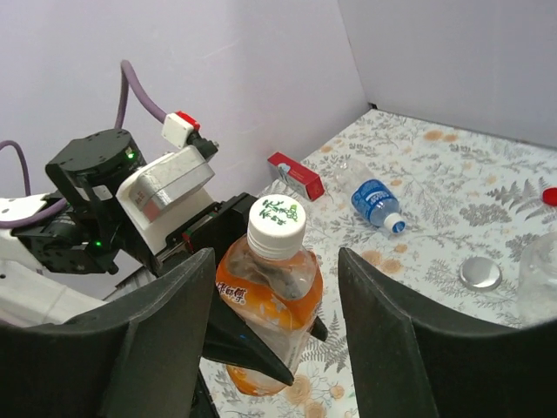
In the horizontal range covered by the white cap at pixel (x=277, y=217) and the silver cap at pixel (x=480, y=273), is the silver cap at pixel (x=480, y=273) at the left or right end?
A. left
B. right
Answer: B
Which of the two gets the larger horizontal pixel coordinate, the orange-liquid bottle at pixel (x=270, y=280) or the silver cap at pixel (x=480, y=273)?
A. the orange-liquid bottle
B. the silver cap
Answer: B
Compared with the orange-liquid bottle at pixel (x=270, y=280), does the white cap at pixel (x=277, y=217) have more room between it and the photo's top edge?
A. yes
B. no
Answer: B
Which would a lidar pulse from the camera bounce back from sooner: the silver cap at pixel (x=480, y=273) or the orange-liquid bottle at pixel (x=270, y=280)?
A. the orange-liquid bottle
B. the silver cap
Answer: A
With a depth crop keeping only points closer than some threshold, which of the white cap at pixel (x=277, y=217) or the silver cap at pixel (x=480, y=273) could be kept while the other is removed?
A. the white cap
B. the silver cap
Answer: A
